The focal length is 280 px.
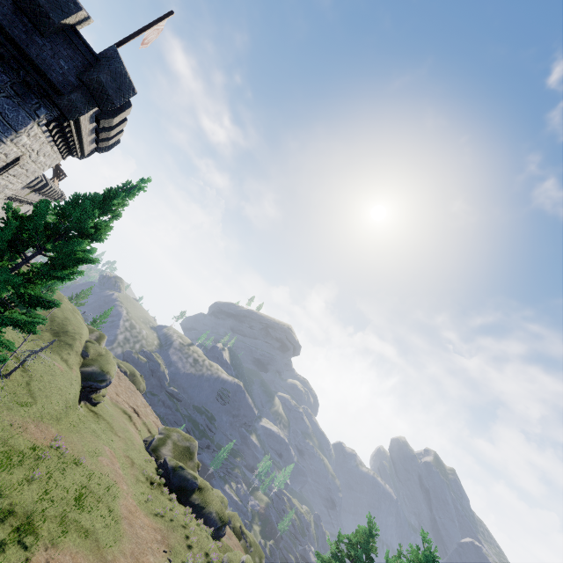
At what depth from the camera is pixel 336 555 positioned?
22422mm

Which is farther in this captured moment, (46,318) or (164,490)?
(164,490)

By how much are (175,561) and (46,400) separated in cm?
1790

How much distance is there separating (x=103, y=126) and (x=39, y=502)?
22152 mm

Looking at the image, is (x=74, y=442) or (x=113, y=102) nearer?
(x=113, y=102)

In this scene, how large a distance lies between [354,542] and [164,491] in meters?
21.1

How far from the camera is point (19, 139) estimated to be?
11.8m

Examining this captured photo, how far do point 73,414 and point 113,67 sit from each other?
113ft

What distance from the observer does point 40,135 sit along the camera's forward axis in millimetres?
13023

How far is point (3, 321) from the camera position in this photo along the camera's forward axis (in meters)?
9.84

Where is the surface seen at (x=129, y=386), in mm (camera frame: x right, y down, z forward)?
(-35140, 24343, 65188)

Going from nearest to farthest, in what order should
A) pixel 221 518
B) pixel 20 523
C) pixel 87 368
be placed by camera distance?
pixel 20 523, pixel 221 518, pixel 87 368

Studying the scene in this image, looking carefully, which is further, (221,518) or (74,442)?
(221,518)

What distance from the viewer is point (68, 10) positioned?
10.6m

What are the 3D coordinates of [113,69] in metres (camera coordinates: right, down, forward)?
(-6.99, -8.78, 11.68)

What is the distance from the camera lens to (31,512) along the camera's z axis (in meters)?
15.9

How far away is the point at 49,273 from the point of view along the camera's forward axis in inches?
404

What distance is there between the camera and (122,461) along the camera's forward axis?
31.6m

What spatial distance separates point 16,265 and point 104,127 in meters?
10.2

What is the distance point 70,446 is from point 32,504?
1009 cm

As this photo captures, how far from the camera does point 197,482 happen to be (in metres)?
33.9

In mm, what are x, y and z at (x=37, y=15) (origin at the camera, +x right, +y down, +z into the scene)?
(-8956, -9763, 10328)

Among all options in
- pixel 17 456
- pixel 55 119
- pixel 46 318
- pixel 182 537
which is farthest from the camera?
pixel 182 537
